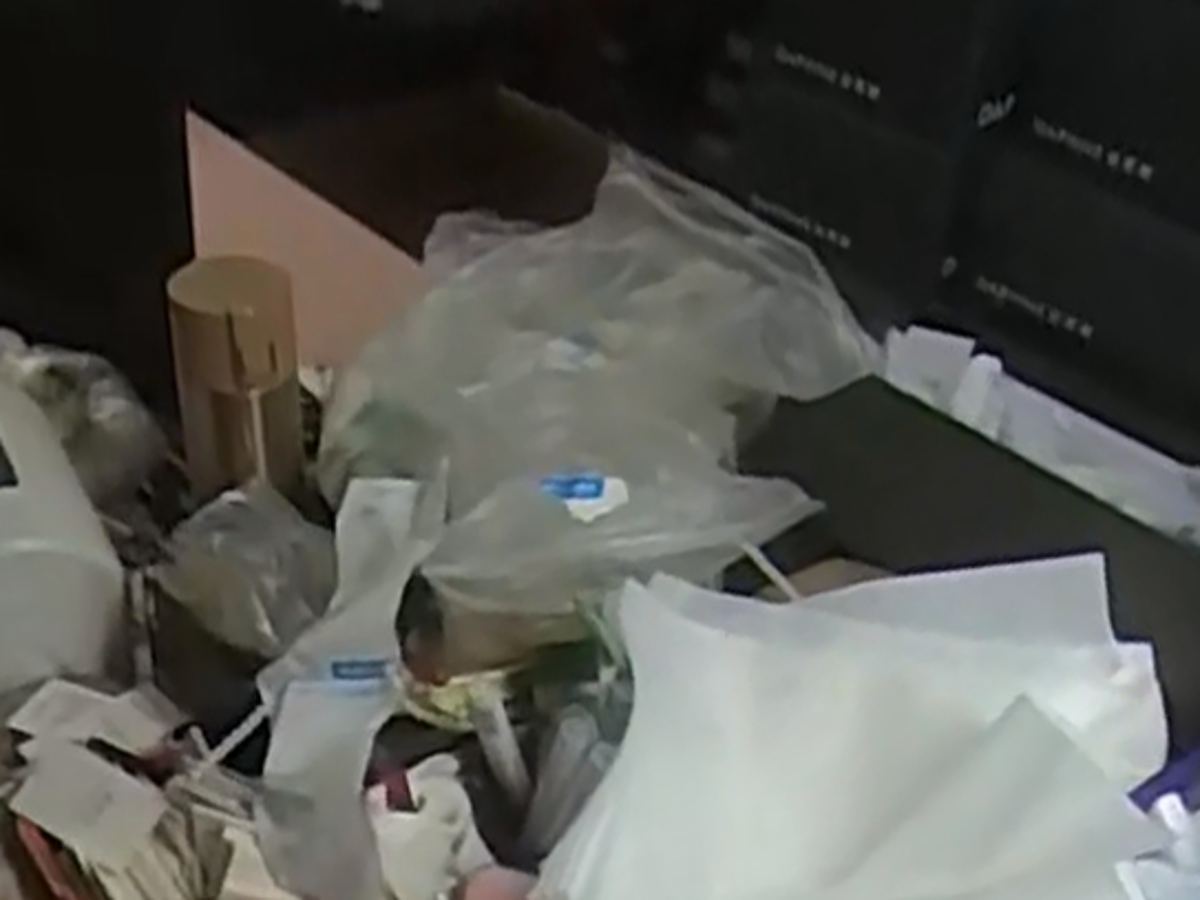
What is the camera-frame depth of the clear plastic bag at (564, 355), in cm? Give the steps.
Edges: (720, 195), (460, 603)
Physical size parallel to the image plane ≈ 26.7 cm
Apparent size = sqrt((720 - 460)^2 + (603 - 195)^2) = 484 px
Focal length ≈ 1620 px
Distance from the camera = focal length * physical size / apparent size = 1620 * 26.7 / 484 = 89.4 cm
